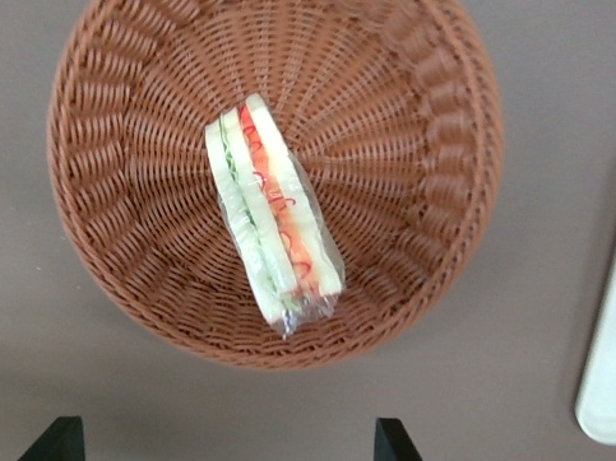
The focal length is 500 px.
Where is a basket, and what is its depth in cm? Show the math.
Position in the image: (112, 121)
Opposite edges: (49, 161), (500, 161)
Size in the image = 500 - 49 = 451 px
Physical size ≈ 29.4 cm
Depth = focal length * physical size / size in the image = 500 * 29.4 / 451 = 32.6 cm
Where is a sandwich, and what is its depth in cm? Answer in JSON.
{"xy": [273, 215], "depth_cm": 29.6}
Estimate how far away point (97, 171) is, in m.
0.354
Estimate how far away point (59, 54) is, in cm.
35.6
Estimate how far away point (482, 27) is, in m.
0.337
